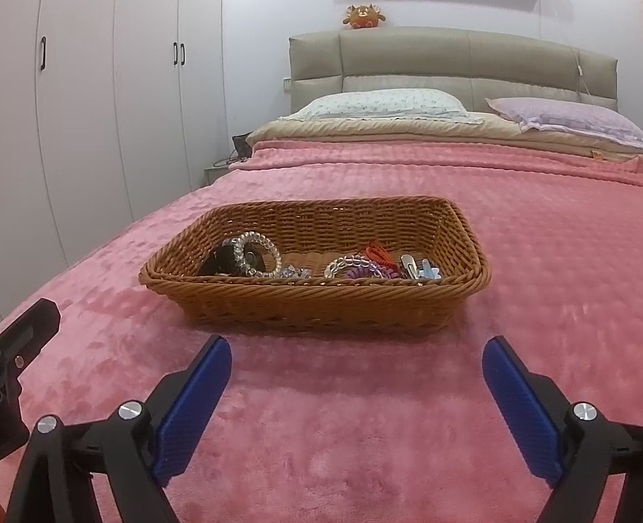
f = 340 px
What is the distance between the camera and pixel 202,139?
About 1803 millimeters
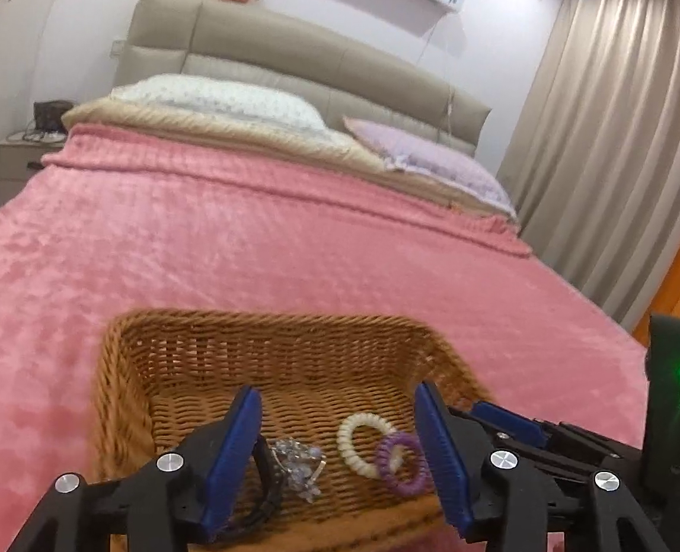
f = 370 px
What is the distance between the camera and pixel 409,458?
About 248 millimeters
